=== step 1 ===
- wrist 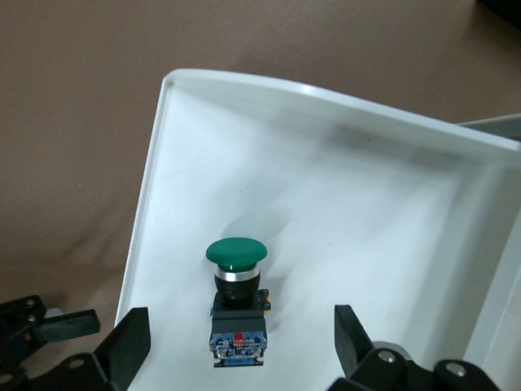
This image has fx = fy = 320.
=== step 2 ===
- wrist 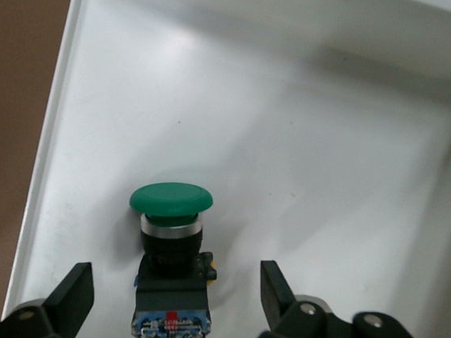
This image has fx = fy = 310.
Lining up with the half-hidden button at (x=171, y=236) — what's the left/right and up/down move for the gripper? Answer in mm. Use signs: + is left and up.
(+1, +27)
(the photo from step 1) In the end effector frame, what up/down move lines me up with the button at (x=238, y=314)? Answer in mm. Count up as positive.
-20
